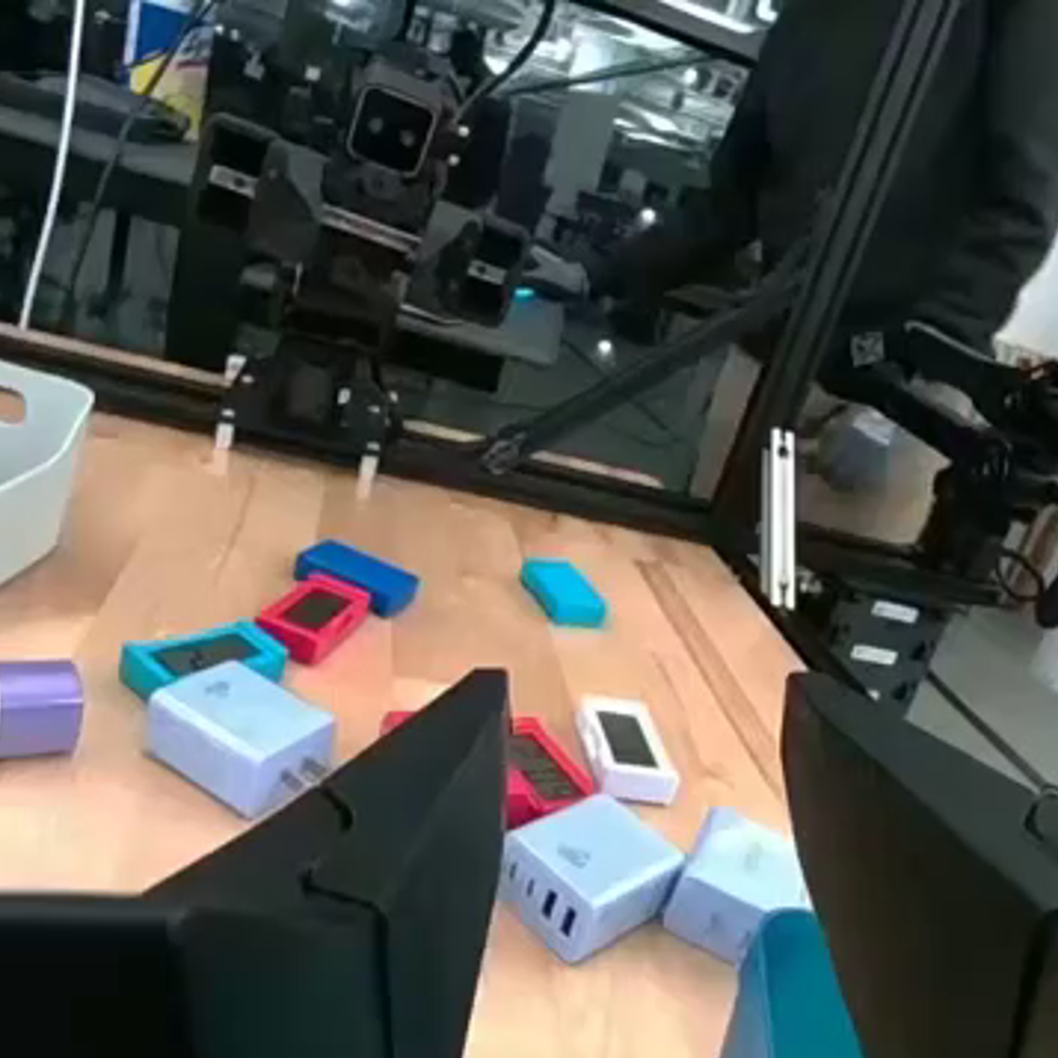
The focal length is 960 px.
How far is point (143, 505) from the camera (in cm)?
57.2
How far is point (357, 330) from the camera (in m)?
0.70
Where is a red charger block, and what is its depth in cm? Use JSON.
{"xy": [312, 620], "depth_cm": 47.5}
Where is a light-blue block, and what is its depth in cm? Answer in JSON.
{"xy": [739, 884], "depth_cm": 35.5}
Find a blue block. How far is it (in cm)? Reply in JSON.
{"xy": [555, 582], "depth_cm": 61.8}
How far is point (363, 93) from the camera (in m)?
0.53
